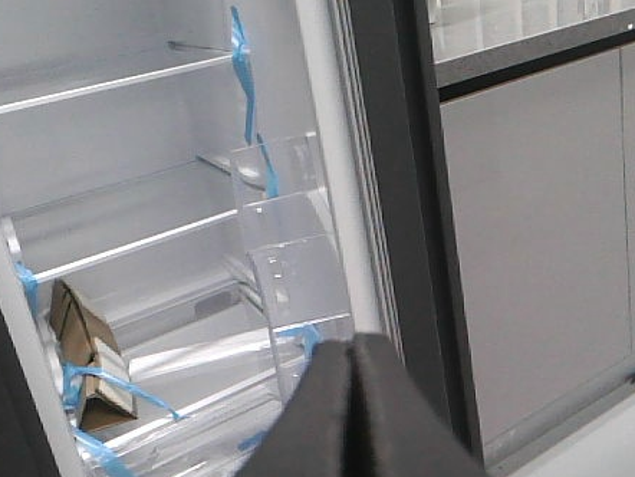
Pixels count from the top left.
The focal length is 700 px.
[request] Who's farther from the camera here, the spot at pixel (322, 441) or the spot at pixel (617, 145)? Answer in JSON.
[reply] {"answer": "spot at pixel (617, 145)"}
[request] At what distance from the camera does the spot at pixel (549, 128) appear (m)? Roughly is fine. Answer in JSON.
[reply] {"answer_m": 1.3}
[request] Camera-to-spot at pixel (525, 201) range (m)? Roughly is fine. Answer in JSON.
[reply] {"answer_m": 1.3}
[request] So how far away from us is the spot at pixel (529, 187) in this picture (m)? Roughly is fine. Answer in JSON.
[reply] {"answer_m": 1.3}
